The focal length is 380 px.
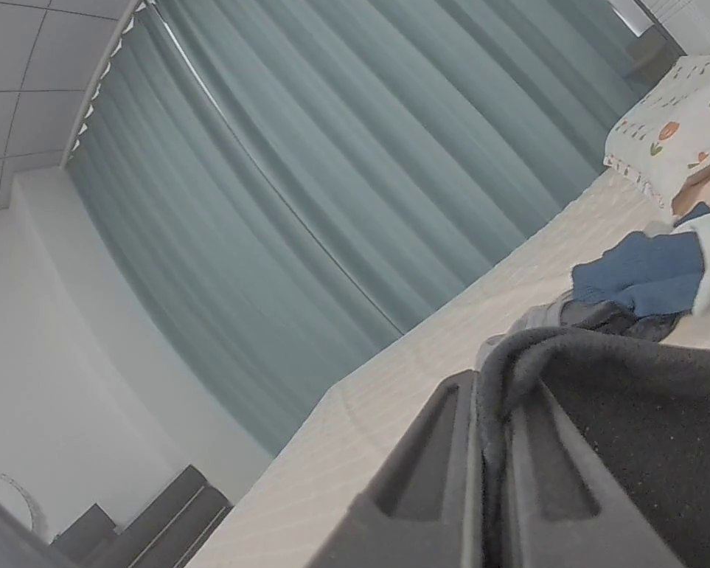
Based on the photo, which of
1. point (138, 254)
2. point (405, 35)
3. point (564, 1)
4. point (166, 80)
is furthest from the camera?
point (138, 254)

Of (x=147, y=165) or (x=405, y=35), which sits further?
(x=147, y=165)

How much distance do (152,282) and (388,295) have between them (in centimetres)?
178.7

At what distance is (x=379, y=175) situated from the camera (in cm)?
167.2

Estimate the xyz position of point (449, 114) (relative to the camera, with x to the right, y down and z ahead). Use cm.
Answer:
(36.5, -68.6, 142.9)

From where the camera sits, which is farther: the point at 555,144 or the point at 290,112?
the point at 290,112

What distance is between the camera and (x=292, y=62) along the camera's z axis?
64.95 inches

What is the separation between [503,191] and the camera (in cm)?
145.6

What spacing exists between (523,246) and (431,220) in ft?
1.830

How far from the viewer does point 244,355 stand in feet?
8.362

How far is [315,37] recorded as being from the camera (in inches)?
61.17

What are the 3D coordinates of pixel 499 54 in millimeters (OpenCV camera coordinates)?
(535, -896, 1242)

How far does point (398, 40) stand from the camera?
139.5 centimetres

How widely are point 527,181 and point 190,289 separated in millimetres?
2148

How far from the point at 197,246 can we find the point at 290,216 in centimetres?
75.6

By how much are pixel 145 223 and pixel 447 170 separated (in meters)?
2.076

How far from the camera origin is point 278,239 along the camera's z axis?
205.8 centimetres

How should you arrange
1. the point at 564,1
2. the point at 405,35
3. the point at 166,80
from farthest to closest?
the point at 166,80, the point at 405,35, the point at 564,1

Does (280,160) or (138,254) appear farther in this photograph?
(138,254)

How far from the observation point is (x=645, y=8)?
705 mm

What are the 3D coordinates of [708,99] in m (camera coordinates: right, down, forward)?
(0.586, -0.286, 0.404)

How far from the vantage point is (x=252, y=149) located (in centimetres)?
192.7

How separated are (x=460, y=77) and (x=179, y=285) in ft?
7.121
